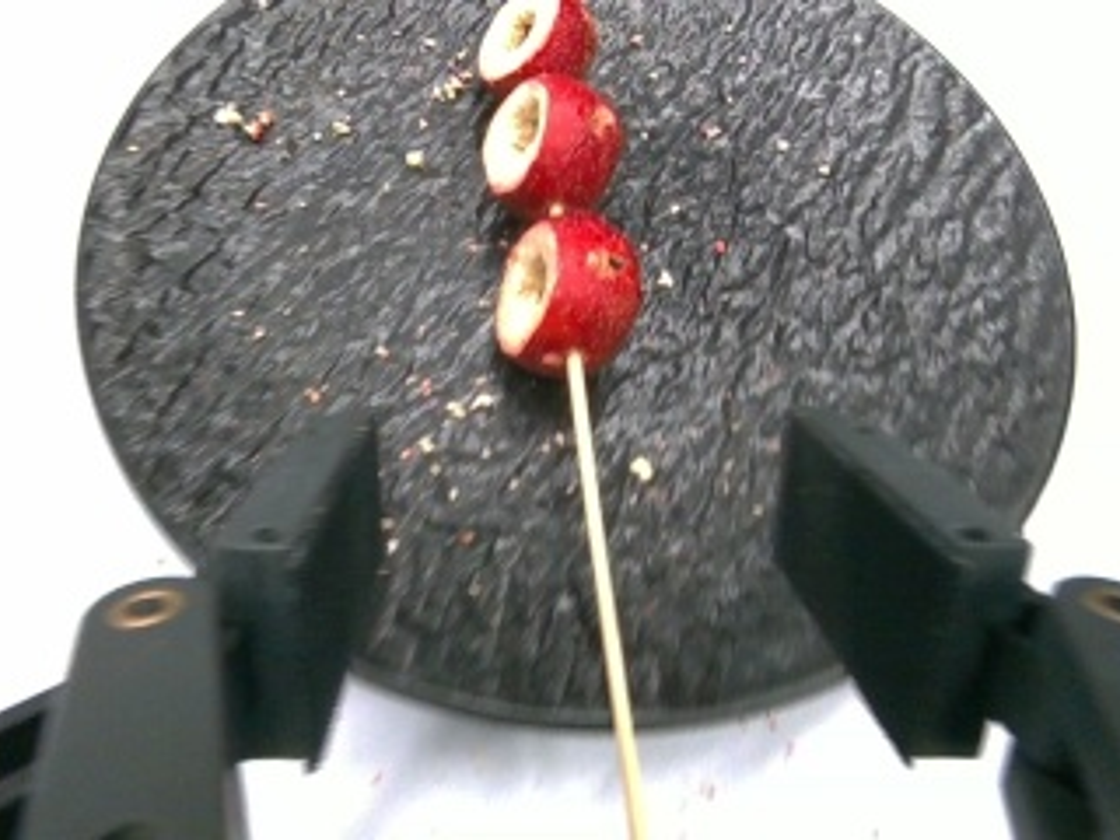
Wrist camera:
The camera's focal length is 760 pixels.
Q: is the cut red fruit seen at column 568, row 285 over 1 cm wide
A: yes
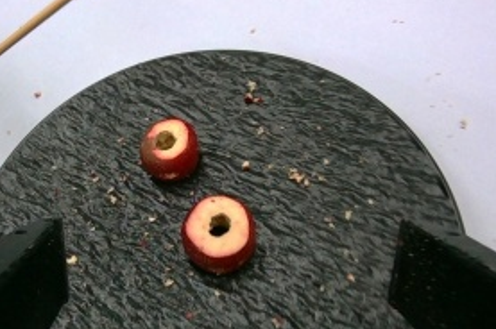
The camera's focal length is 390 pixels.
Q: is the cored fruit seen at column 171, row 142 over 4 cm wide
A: no
